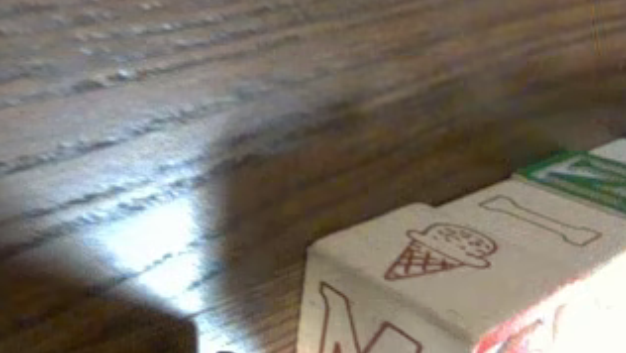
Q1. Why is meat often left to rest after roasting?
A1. Resting helps the meat keep its juices when it is cut.

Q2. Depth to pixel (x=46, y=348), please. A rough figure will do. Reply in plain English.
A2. The camera is separated from pixel (x=46, y=348) by 3 in.

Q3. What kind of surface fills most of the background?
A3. It is a dark brown surface with a wood grain.

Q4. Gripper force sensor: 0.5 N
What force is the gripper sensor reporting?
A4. 0.5 N

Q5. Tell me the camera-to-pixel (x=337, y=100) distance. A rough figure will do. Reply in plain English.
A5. In this image, the depth of pixel (x=337, y=100) is roughly 4 in.

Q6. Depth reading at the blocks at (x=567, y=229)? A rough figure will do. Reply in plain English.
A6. The estimated depth of the blocks at (x=567, y=229) from the camera is 5 in.

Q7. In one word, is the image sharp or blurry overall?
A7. Blurry

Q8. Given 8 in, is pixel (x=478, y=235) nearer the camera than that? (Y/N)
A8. Y

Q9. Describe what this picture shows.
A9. Toy blocks, one printed with an ice cream cone and a letter I, sit at the lower right of a dark wood-grain surface with a bright reflection on it.

